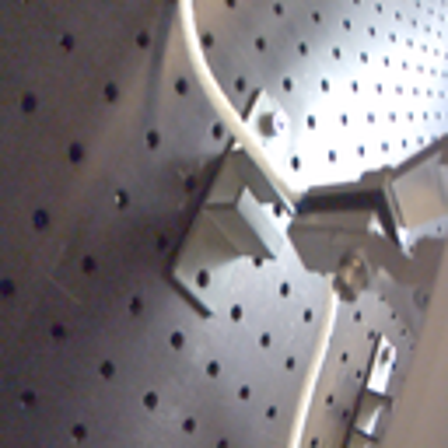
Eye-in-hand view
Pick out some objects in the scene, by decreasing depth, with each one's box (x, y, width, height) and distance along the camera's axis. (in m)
- metal bracket: [346, 336, 50, 112], 0.250 m
- metal bracket: [172, 91, 122, 224], 0.157 m

